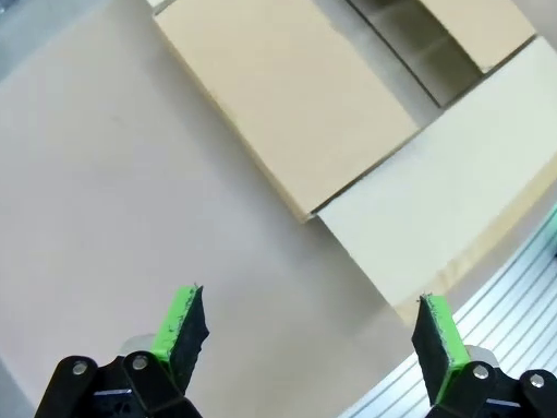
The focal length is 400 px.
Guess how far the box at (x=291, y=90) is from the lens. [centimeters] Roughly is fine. About 33 centimeters.
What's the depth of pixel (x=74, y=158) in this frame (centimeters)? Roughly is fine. Its depth is about 43 centimeters.
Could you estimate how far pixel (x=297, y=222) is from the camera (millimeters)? Pixel (x=297, y=222) sits about 432 millimeters away.
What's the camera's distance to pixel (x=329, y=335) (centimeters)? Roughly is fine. Pixel (x=329, y=335) sits about 42 centimeters away.
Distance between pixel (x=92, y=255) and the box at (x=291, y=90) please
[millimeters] Just about 286 millimeters.
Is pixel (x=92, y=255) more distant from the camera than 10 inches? yes
